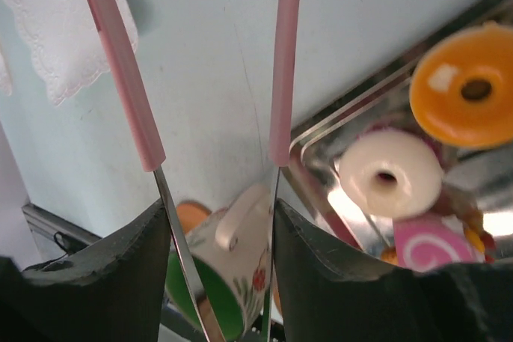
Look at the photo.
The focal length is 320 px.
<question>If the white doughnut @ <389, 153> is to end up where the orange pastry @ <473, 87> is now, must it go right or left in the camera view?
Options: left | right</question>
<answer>right</answer>
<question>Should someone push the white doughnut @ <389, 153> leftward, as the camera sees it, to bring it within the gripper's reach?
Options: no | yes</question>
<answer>yes</answer>
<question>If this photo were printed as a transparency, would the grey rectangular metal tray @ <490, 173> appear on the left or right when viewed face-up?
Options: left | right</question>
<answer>right</answer>
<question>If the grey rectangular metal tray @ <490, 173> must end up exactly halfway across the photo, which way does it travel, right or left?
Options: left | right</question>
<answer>left</answer>
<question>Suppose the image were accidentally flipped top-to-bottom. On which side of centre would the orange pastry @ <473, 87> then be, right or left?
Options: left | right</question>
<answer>right</answer>
